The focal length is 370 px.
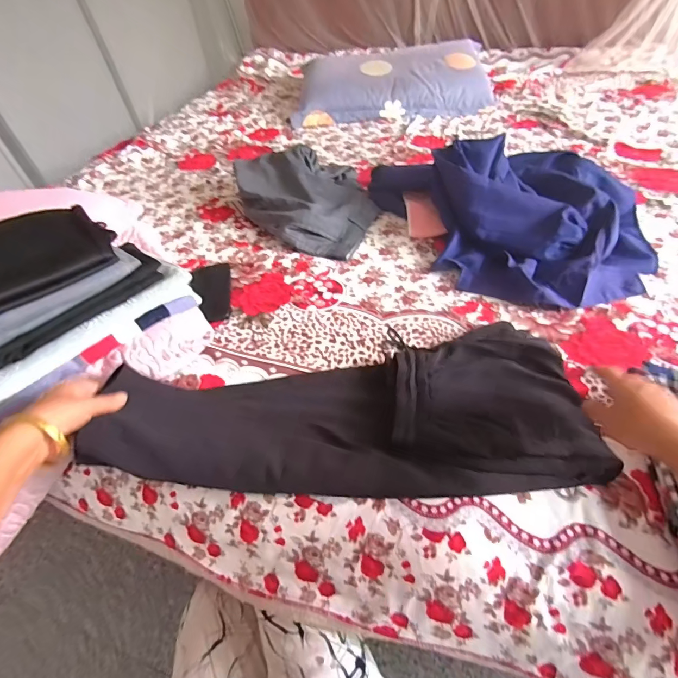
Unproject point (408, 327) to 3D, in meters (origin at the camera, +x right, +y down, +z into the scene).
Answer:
(0.117, -0.020, 0.620)

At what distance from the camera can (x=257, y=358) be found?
58.5 cm

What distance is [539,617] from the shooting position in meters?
0.36

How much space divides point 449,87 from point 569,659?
4.698 ft

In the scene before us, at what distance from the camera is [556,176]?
2.270ft

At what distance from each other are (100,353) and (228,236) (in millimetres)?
411

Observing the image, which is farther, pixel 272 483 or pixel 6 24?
pixel 6 24

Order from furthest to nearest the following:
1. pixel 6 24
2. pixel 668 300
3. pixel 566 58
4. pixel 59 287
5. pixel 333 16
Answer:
1. pixel 333 16
2. pixel 566 58
3. pixel 6 24
4. pixel 668 300
5. pixel 59 287

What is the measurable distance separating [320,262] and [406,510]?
1.649 feet

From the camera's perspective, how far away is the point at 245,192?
0.83 meters

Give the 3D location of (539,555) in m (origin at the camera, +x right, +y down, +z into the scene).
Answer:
(0.207, 0.223, 0.378)

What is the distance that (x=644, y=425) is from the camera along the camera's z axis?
326mm

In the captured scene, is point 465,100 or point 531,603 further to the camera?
point 465,100

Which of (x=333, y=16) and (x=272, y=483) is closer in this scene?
(x=272, y=483)

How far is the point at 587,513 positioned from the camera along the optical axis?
1.326 feet

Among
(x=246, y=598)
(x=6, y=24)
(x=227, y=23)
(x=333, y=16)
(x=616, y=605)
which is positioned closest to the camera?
(x=616, y=605)

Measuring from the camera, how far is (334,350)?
59.3cm

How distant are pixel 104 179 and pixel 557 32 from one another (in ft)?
5.32

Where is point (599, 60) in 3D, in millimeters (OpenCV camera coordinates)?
(923, -988, 1296)

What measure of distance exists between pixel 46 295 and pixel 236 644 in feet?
1.60

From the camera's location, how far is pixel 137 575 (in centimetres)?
82.2

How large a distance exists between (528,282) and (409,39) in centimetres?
138.6

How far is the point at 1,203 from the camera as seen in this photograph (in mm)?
630
